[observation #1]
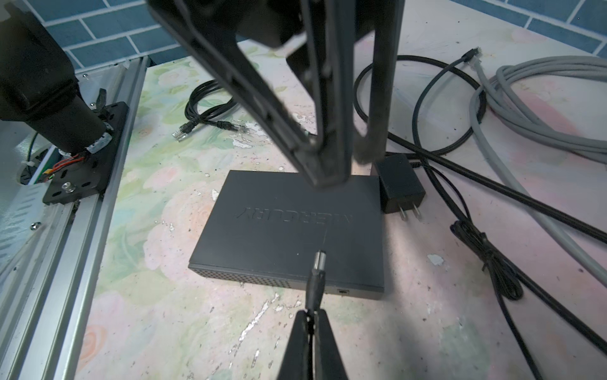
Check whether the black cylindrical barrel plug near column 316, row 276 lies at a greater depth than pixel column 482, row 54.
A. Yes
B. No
B.
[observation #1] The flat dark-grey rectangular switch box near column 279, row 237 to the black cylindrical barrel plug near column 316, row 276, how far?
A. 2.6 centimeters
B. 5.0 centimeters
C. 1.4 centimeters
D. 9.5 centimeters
D.
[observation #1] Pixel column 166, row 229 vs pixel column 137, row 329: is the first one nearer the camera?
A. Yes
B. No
B.
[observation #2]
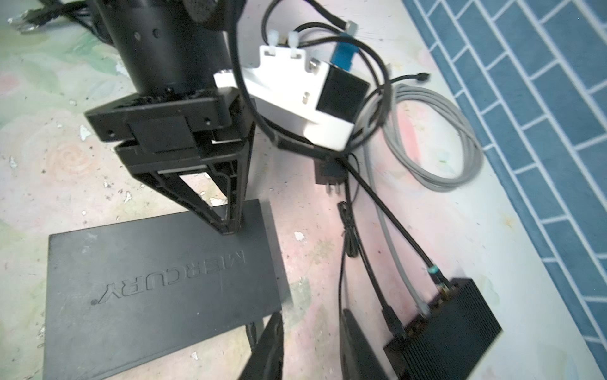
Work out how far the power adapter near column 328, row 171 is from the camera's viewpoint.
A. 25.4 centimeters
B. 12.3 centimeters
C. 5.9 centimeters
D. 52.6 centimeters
A.
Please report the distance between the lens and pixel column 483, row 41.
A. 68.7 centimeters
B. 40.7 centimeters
B.
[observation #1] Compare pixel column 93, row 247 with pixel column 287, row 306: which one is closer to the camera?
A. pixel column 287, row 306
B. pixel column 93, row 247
A.
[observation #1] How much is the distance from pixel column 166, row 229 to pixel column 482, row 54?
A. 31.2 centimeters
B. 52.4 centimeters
B.
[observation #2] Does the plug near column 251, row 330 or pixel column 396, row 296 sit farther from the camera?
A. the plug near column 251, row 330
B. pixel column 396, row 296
B.
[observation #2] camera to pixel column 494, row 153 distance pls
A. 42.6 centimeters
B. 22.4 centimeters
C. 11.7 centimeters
A.
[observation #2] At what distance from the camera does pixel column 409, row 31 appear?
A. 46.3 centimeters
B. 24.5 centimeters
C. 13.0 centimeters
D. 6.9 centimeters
A.
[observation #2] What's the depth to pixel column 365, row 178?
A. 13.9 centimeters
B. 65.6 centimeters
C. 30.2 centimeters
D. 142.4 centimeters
C.
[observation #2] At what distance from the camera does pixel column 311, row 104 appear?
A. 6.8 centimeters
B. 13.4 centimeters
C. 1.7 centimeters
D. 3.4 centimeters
B.
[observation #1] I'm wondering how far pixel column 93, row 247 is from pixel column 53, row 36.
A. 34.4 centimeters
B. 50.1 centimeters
B.
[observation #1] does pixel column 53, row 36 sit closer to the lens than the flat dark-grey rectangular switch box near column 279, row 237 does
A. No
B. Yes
A.
